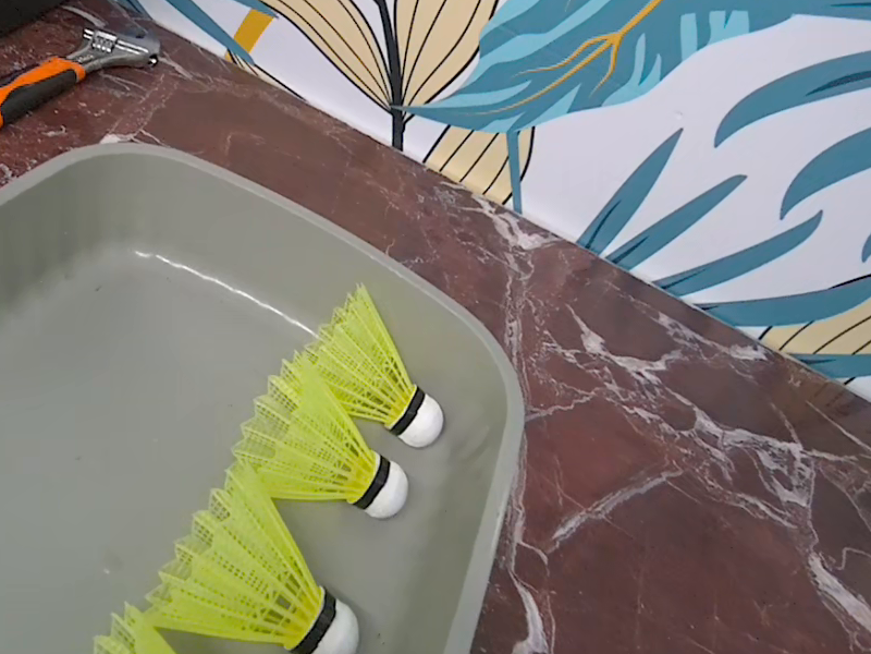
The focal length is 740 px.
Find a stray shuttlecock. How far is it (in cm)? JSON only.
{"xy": [241, 586], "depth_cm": 26.6}
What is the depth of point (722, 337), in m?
0.54
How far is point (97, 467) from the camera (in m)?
0.33
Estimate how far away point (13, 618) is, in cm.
27.5
